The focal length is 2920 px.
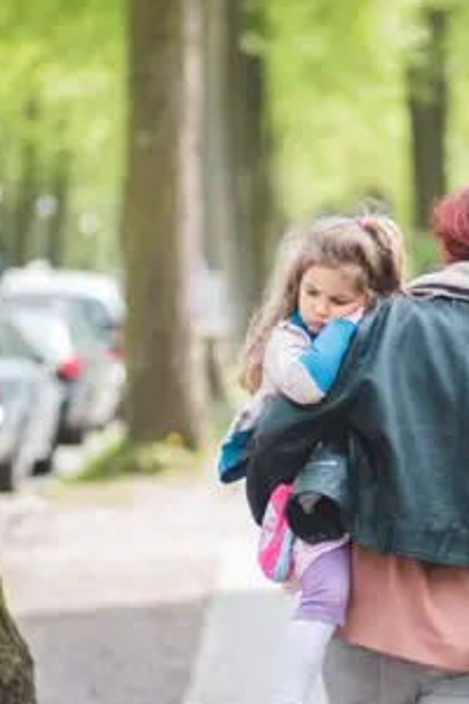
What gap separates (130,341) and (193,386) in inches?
24.7

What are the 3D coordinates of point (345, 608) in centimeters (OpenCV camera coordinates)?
(21, 48, 545)

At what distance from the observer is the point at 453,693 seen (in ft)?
17.7

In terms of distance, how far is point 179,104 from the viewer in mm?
22169

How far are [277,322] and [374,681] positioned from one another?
28.0 inches

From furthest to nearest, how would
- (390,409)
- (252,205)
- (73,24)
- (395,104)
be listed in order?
1. (395,104)
2. (252,205)
3. (73,24)
4. (390,409)

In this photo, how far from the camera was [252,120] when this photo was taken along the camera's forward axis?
37.2 meters

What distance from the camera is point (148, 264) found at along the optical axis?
22584 mm

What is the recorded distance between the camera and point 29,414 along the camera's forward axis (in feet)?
73.8

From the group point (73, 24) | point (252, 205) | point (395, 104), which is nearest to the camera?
point (73, 24)

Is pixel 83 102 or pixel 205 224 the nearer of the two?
pixel 205 224

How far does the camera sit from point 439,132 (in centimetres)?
4193

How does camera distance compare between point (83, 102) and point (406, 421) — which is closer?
point (406, 421)

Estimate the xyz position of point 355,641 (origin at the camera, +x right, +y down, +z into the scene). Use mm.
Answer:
(225, 540, 5430)

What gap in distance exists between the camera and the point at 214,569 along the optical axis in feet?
54.0

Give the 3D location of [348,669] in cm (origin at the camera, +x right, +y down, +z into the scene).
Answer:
(21, 60, 550)

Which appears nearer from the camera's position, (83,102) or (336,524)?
(336,524)

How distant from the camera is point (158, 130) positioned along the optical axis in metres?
22.2

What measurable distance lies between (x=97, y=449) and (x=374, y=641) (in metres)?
24.4

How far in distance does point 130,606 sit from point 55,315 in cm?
1608

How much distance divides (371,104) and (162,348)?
755 inches

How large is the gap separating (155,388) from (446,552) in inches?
689

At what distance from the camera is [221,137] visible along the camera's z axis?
100 ft
